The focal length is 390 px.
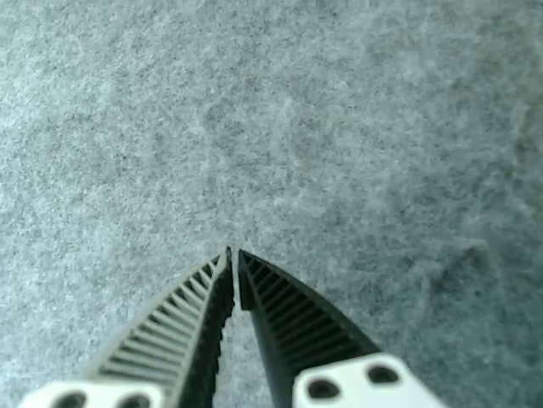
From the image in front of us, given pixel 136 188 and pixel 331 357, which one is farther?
pixel 136 188

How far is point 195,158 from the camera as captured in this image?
0.535ft

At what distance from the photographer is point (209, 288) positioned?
106mm

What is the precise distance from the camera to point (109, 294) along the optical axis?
0.166 m

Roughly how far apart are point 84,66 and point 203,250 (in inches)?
4.04

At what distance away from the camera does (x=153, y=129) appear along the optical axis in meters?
0.168

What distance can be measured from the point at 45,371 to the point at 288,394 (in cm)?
14.1

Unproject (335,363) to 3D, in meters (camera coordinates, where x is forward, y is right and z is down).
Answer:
(0.081, 0.013, 0.033)

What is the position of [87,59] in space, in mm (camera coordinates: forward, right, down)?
(177, -85, -66)

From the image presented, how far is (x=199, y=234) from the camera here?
0.524ft

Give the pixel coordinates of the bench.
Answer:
(340,127)

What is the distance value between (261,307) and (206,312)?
0.56 inches

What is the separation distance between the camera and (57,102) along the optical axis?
17.9cm

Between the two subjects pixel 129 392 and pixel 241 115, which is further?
pixel 241 115

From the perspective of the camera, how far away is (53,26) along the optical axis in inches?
7.23

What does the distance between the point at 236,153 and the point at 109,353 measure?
0.095 metres

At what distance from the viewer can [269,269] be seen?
0.115 m
